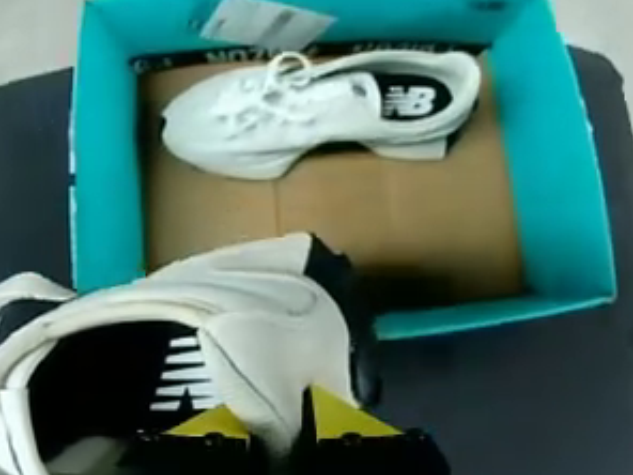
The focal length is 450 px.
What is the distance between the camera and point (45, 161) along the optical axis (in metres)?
0.441

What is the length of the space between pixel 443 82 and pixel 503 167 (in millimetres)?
118

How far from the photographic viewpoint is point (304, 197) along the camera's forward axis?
1.470ft

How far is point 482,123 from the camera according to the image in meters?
0.465

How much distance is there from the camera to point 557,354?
0.455m

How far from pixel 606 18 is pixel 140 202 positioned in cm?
184.6

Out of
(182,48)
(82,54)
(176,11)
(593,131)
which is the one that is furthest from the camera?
(593,131)

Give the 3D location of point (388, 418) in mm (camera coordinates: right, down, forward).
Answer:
(75, 185, 437)

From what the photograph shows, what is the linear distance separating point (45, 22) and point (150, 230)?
133.4 cm

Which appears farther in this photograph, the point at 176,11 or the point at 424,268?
the point at 424,268

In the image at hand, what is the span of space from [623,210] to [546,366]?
0.221 metres

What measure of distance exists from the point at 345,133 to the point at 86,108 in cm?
21.0

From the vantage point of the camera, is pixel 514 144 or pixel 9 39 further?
pixel 9 39

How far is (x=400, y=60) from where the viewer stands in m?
0.386

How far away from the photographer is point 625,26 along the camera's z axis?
1389 millimetres

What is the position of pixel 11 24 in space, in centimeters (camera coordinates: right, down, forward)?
(-108.6, -77.0, 122.9)

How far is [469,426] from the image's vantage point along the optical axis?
0.441 m

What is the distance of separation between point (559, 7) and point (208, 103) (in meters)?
1.591

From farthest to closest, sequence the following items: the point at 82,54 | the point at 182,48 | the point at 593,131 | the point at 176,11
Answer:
the point at 593,131 → the point at 182,48 → the point at 176,11 → the point at 82,54

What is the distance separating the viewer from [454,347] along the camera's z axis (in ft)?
1.471

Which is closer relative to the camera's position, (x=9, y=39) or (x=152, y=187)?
(x=152, y=187)

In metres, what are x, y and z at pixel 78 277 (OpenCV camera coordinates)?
(-0.160, 0.027, 0.276)

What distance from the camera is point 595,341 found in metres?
0.460
